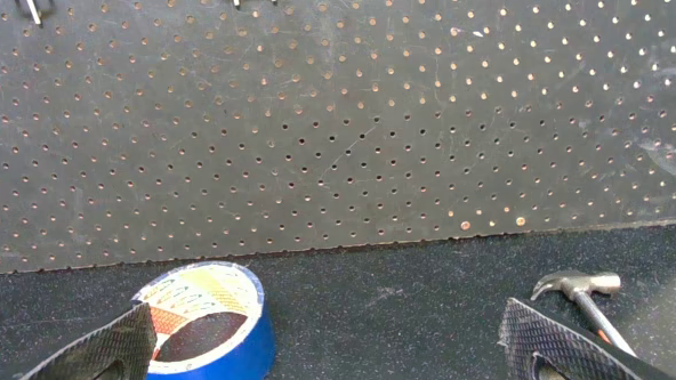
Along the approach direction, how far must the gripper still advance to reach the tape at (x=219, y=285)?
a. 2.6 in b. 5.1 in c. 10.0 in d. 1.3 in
b
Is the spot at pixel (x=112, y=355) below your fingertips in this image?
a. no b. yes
b
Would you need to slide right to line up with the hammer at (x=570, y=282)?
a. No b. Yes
b
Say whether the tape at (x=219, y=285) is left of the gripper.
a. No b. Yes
b
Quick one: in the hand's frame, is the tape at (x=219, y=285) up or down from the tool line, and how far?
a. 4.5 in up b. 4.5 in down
b
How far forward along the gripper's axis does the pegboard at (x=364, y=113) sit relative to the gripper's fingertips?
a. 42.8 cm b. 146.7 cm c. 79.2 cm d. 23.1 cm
d
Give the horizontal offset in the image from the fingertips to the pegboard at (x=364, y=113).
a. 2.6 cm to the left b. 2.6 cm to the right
b
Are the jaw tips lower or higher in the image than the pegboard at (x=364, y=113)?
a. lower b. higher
a
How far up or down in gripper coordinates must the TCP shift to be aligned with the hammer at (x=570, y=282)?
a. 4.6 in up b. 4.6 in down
b
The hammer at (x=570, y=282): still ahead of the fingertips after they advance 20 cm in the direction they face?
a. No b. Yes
a
